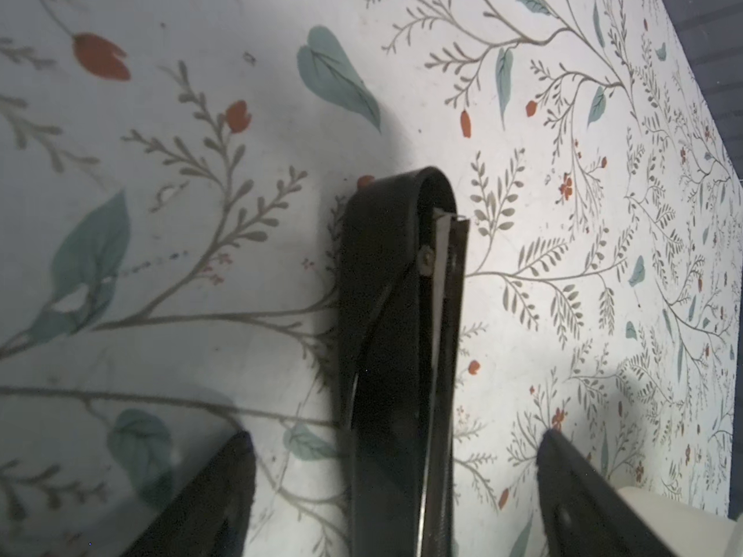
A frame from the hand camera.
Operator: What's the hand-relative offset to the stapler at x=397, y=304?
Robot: 0.2 centimetres right, then 2.6 centimetres up, then 2.2 centimetres forward
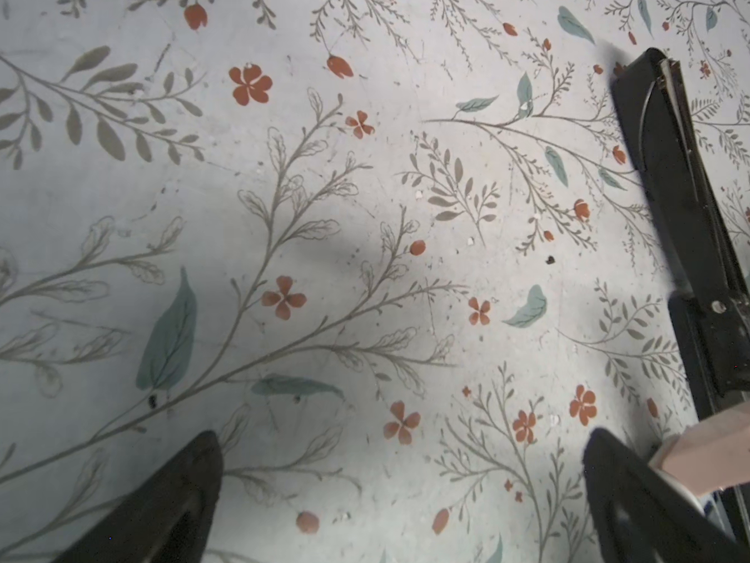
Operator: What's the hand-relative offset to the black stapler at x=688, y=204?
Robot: 16.3 centimetres right, then 0.9 centimetres up, then 13.2 centimetres forward
